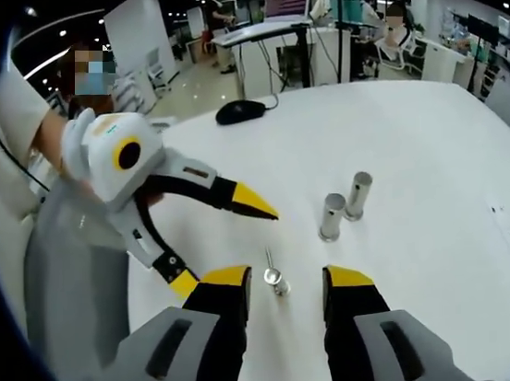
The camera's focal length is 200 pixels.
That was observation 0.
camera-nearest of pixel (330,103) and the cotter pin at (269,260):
the cotter pin at (269,260)
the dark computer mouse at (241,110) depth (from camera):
15 in
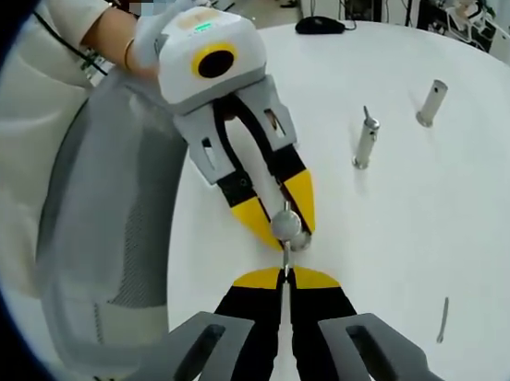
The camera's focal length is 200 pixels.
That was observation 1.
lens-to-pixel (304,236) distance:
6 in
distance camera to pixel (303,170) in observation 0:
11 in
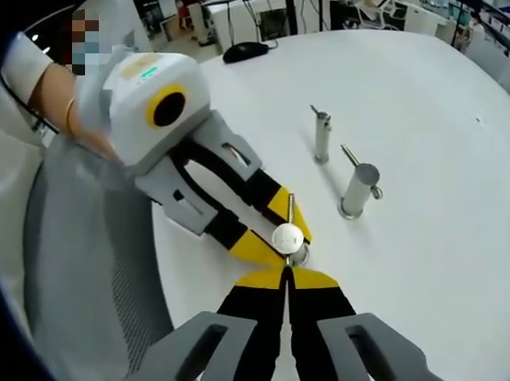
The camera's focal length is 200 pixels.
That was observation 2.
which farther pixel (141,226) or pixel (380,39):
pixel (380,39)
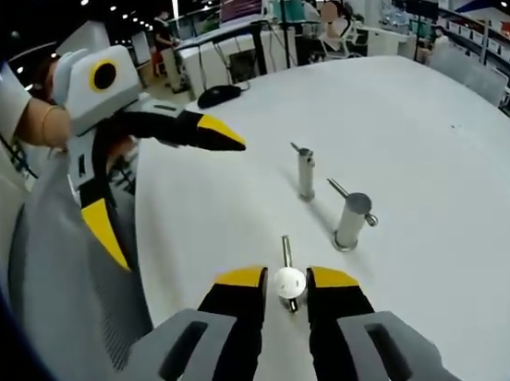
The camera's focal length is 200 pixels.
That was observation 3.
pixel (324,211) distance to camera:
8 in
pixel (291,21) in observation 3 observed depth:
49 in
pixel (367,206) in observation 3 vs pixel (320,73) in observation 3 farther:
pixel (320,73) in observation 3
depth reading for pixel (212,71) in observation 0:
130 in
